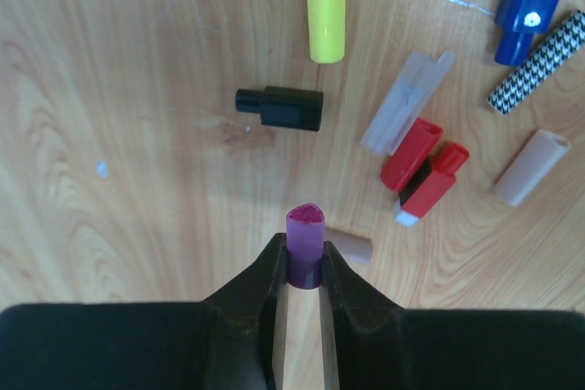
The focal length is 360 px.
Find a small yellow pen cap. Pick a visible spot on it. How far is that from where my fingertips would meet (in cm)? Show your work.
Where the fingertips would meet: at (303, 244), depth ≈ 14.9 cm
Small yellow pen cap: at (319, 20), depth ≈ 11.6 cm
Forward = object depth - fingertip depth = 11.6 - 14.9 = -3.3 cm
Right of the fingertips ≈ 0.6 cm
Down from the fingertips ≈ -7.8 cm
Total distance = √(forward² + right² + down²) = √((-3.3)² + 0.6² + (-7.8)²) = 8.5 cm
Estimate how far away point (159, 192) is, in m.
0.184
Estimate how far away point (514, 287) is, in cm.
18.9
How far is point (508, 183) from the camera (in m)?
0.144
